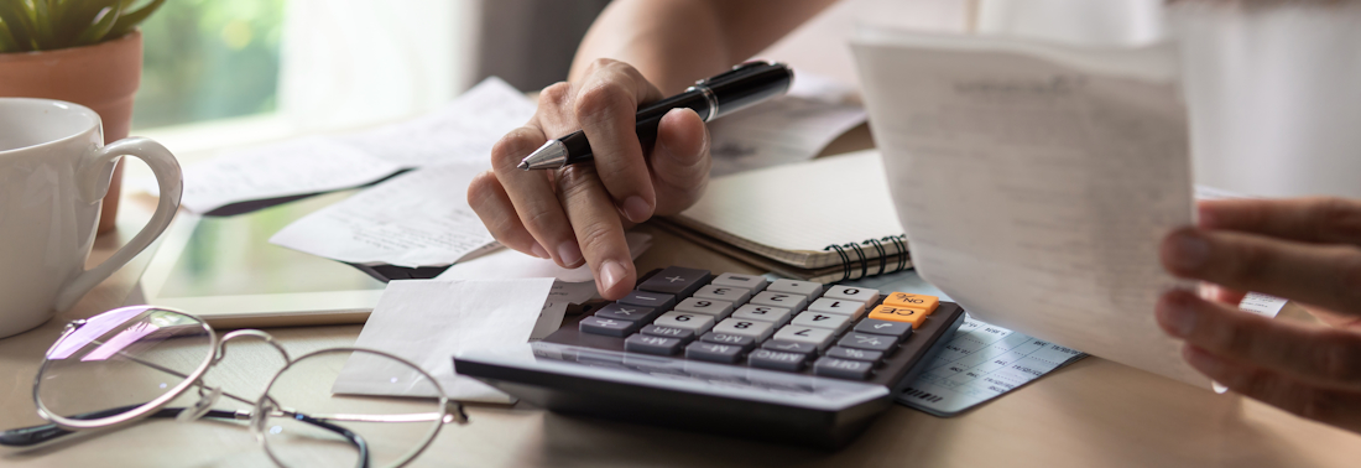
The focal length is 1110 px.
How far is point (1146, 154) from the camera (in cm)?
29.4
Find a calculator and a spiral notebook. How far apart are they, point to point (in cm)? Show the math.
Calculator: at (731, 357), depth ~ 34.4 cm
Spiral notebook: at (803, 218), depth ~ 49.1 cm
Gap across the image ~ 5.9 cm
Depth gap = 49.1 - 34.4 = 14.7 cm
Straight-line distance = sqrt(gap across the image**2 + depth gap**2) = sqrt(5.9**2 + 14.7**2) = 15.8 cm
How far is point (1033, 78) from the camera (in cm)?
29.8
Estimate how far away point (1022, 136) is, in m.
0.308
